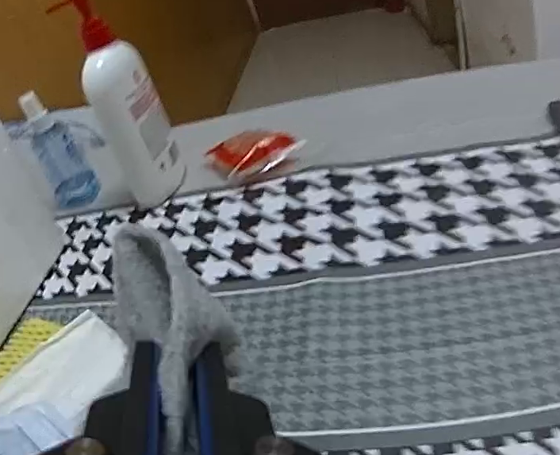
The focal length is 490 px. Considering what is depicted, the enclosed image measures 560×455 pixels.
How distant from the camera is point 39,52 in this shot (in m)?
1.37

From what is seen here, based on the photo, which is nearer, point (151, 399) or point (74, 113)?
point (151, 399)

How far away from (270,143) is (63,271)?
8.18 inches

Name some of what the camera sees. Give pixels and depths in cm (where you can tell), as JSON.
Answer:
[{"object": "grey sock", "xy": [168, 310]}, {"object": "small spray bottle", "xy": [57, 159], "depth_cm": 44.2}]

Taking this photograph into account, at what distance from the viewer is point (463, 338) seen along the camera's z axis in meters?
0.24

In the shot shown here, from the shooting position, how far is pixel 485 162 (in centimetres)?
35.6

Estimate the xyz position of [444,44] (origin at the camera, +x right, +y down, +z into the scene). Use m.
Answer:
(1.008, -1.046, 2.611)

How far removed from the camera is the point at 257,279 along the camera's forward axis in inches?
12.52

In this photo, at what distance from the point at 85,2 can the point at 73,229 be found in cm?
21.4

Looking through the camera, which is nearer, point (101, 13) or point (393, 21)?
point (101, 13)

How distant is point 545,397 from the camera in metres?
0.20

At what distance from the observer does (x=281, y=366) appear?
25.7 cm

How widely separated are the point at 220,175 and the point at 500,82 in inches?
11.99

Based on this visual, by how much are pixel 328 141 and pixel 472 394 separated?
27.8 cm

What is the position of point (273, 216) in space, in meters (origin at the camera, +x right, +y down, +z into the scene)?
(-0.005, -0.008, 0.370)

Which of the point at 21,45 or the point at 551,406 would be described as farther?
the point at 21,45

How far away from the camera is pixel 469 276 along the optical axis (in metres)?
0.27

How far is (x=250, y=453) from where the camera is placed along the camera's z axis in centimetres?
8.5
